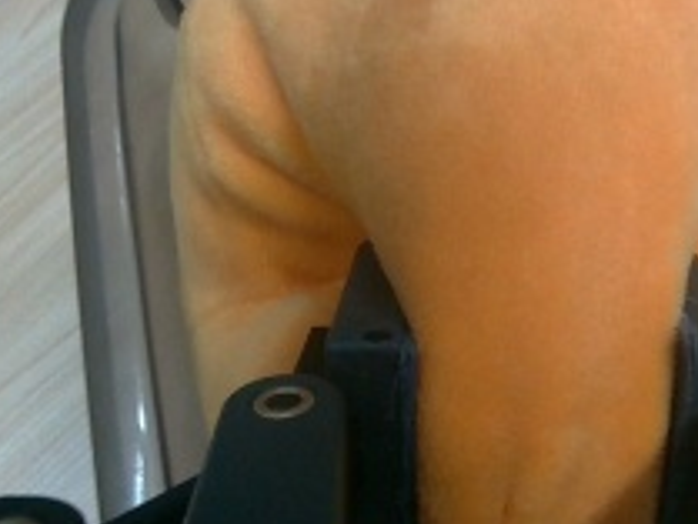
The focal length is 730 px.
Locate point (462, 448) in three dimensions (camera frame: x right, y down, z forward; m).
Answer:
(0.013, 0.021, 0.080)

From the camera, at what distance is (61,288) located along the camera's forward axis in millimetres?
266

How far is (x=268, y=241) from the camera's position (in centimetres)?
11.5

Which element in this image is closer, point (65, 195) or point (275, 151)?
point (275, 151)

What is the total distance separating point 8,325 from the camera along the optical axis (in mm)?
263

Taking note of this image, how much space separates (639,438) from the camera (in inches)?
3.08

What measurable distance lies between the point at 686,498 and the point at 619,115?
4.4cm

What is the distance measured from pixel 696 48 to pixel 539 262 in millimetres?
31

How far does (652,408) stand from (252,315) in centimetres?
6.5

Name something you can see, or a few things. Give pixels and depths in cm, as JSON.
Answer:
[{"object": "toy", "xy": [546, 81], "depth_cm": 7.7}]

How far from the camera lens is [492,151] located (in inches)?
3.06

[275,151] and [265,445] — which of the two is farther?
[275,151]

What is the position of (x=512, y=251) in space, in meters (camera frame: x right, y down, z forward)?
(0.018, -0.001, 0.077)

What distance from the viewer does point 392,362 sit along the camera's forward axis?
0.079 m

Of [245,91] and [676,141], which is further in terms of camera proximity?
[245,91]

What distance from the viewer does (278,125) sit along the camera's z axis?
0.099m

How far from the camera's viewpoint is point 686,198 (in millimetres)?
78

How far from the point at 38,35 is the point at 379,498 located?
28.7cm
